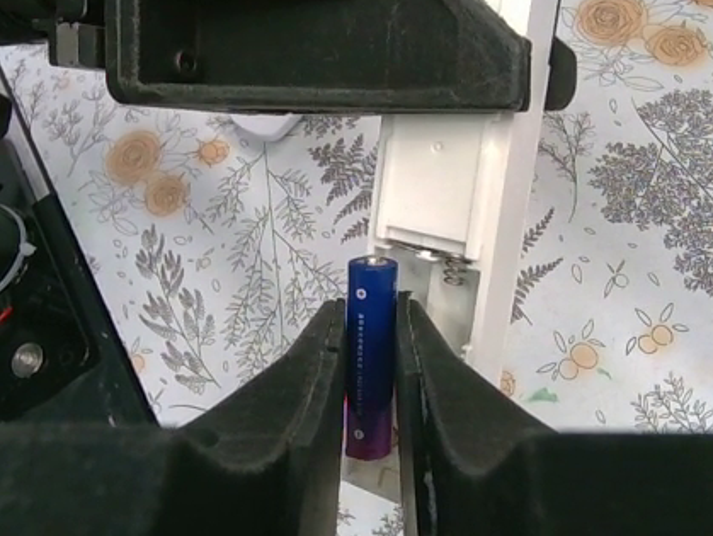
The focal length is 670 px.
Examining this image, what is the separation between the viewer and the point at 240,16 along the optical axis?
140mm

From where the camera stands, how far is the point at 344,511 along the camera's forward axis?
318 mm

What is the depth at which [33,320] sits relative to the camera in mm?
396

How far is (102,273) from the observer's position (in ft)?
1.320

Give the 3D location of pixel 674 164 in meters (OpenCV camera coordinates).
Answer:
(0.162, -0.053, 0.332)

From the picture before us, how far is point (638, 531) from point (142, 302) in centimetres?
38.1

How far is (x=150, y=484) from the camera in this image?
0.113 ft

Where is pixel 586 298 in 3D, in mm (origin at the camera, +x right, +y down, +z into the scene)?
(111, 15, 321)

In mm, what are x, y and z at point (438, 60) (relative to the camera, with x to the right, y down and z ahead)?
(15, -39, 122)

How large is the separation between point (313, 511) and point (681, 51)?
360mm

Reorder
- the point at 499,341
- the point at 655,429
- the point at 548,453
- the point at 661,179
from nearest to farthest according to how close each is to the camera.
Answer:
1. the point at 548,453
2. the point at 499,341
3. the point at 655,429
4. the point at 661,179

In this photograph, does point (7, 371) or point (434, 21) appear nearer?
point (434, 21)

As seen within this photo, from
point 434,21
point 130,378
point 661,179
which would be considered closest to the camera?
point 434,21

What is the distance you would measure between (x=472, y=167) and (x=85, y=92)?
1.331 ft

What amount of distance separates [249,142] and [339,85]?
285 mm

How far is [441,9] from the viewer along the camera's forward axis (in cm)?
12.0

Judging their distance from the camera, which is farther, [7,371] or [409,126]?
[7,371]

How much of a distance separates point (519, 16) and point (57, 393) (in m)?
0.351

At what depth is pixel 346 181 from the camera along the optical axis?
0.380m

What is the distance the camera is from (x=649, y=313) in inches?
12.24

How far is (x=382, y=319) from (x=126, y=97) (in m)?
0.071

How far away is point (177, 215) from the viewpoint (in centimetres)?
40.2
